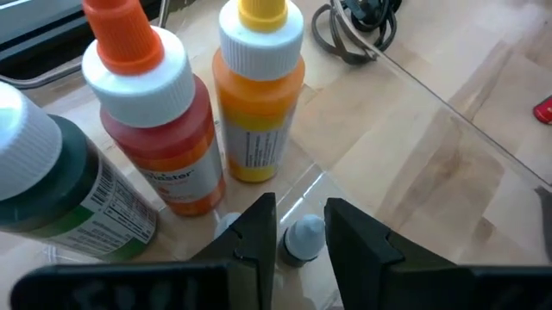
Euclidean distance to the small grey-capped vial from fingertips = 18mm
